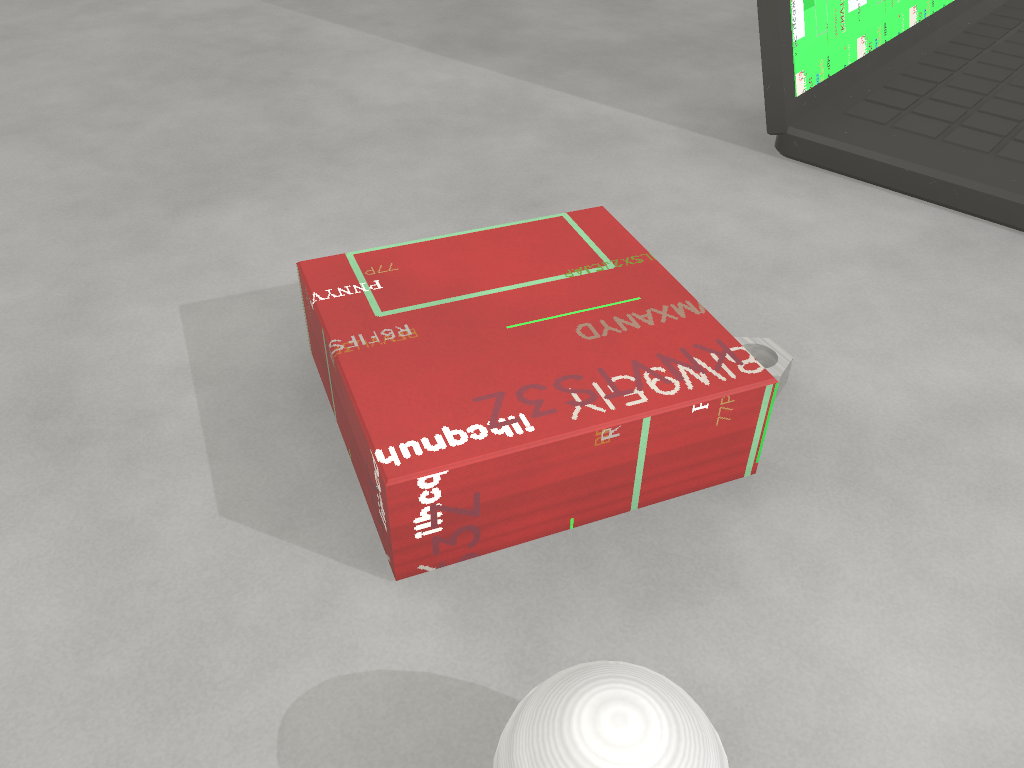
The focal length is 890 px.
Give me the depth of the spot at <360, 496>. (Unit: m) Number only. 0.200
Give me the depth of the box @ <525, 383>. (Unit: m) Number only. 0.187
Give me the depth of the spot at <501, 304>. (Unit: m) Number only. 0.210
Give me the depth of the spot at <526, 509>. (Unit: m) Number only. 0.183
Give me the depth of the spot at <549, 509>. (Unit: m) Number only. 0.186
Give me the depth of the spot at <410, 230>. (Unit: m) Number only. 0.295
